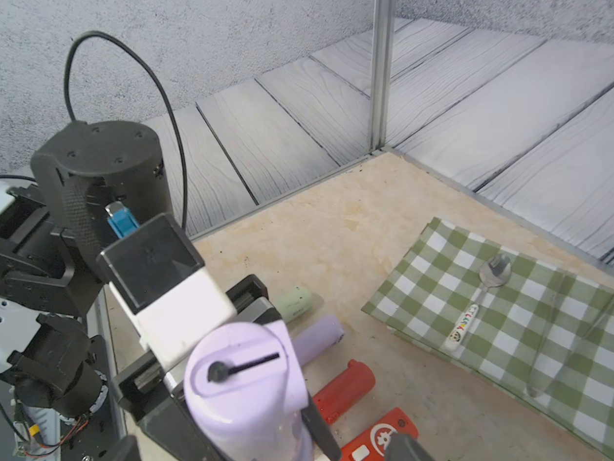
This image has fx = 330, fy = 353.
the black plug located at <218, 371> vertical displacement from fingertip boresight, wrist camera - 1.4 cm up.
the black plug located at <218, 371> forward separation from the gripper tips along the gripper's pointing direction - 1.1 cm.
